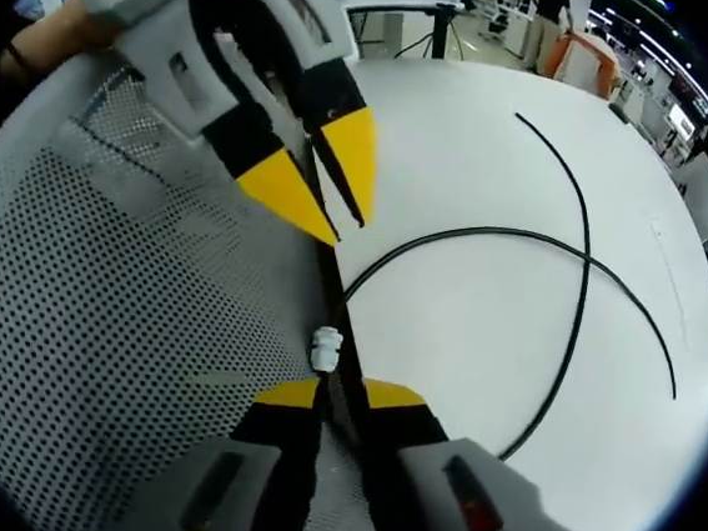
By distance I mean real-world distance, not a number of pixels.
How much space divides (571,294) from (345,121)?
0.852 ft

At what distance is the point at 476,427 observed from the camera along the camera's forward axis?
15.7cm

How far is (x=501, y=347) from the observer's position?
18.2 cm

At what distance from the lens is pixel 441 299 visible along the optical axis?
202 mm

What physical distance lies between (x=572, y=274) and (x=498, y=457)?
0.629 feet

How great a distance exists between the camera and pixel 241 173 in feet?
0.26

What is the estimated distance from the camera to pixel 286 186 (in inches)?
3.45

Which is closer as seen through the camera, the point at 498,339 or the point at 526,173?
the point at 498,339

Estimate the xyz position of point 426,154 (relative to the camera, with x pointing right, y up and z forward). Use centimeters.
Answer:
(8.2, 12.5, 27.1)

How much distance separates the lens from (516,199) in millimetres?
244

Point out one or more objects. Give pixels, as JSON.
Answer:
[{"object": "small white cable gland", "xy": [324, 347]}, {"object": "white mesh chair", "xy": [95, 287]}]

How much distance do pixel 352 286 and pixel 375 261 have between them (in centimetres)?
2.9

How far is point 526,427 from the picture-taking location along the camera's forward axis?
151 mm

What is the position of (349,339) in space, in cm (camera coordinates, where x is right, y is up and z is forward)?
(-0.4, -5.7, 19.9)

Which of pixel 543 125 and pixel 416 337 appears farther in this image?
pixel 543 125

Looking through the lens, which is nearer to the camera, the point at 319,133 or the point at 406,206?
the point at 319,133

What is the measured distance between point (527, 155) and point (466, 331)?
262 millimetres

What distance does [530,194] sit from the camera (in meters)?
0.25
